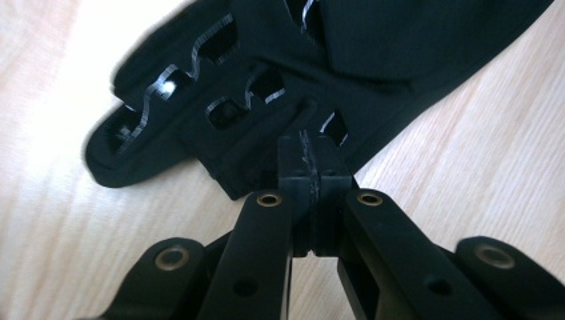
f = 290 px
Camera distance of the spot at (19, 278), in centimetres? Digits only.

11.6

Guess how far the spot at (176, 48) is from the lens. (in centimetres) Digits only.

11.6

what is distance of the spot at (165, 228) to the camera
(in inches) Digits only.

4.7

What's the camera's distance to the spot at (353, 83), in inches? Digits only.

5.0

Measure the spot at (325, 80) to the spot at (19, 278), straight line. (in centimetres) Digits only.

14.8

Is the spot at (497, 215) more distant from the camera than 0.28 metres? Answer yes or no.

No.

